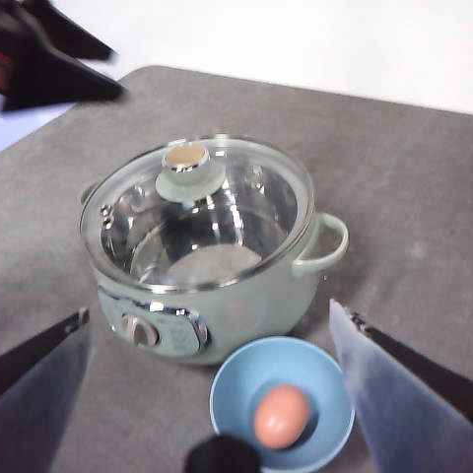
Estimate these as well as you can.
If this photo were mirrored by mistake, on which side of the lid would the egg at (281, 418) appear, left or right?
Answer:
left
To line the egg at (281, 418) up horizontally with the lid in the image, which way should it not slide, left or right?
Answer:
right
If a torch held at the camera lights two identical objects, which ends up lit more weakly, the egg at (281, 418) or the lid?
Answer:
the lid
